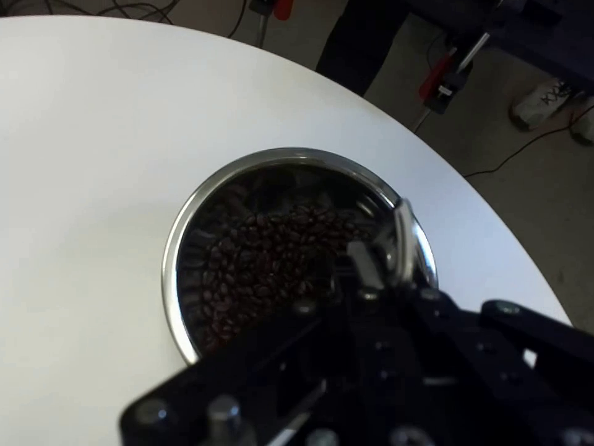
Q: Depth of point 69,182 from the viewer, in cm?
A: 39.0 centimeters
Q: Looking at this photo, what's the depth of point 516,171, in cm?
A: 142.0 centimeters
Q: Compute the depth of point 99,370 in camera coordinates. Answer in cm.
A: 35.0 centimeters
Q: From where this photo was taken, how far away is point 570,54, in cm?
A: 41.2 centimeters
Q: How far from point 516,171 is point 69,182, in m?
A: 1.357 meters
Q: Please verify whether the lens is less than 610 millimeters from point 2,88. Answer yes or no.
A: Yes
